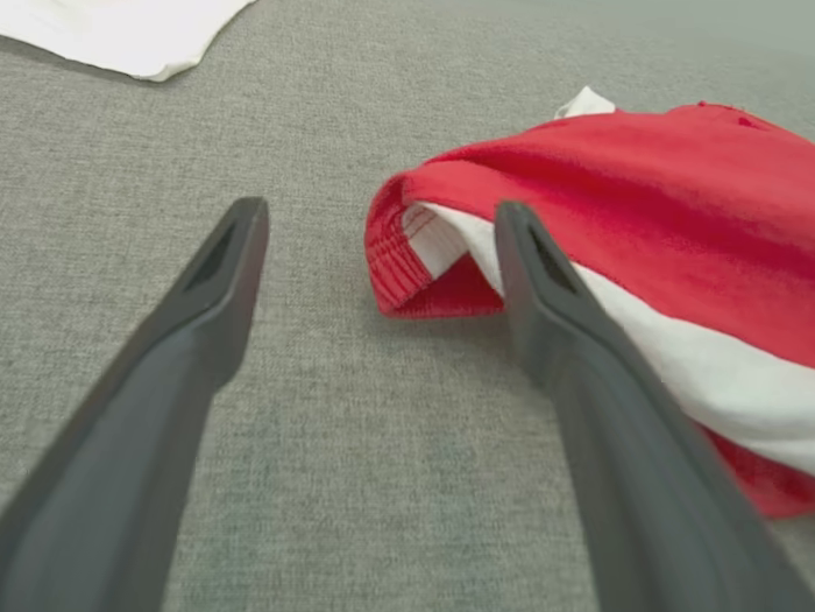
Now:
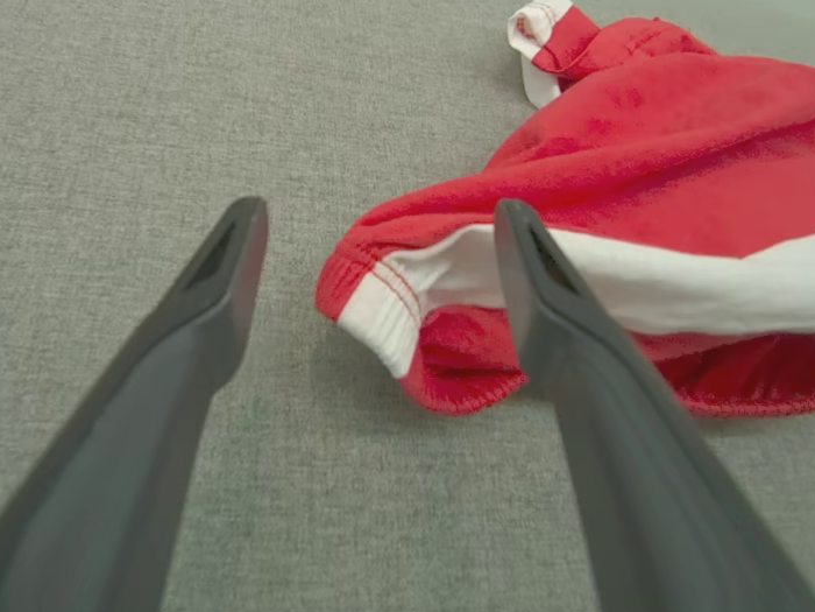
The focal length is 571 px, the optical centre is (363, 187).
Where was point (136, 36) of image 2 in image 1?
[116, 184]
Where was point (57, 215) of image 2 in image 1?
[12, 458]
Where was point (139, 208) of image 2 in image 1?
hidden
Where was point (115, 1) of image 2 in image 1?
[94, 138]
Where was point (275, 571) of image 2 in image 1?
out of view
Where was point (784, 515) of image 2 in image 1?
out of view
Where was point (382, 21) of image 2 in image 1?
[399, 133]
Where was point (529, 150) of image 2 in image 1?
hidden
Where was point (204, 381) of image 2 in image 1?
on the gripper
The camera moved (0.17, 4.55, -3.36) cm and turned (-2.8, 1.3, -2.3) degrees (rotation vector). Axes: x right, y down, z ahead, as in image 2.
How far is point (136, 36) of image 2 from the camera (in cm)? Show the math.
Same point in image 1: (116, 184)
Lens distortion: small
With the camera's turn undone = (116, 184) rotated by (2.8, -1.3, 2.3) degrees = (101, 146)
Parallax in y = 146 - 36 = 110 px
Pixels from centre = 146 - 187 = -41 px
Depth = (focal length * move down - pixels from centre * move ahead) / parallax = (571 * 4.55 - (-41) * (-3.36)) / 110 = (2598.05 - 137.76) / 110 = 2460.29 / 110 = 22.4 cm
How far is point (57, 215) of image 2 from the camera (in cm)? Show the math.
Same point in image 1: (12, 458)
Lens distortion: small
With the camera's turn undone = (12, 458) rotated by (2.8, -1.3, 2.3) degrees = (-8, 414)
Parallax in y = 414 - 215 = 199 px
Pixels from centre = 414 - 187 = 227 px
Depth = (focal length * move down - pixels from centre * move ahead) / parallax = (571 * 4.55 - 227 * (-3.36)) / 199 = (2598.05 - (-762.72)) / 199 = 3360.77 / 199 = 16.9 cm
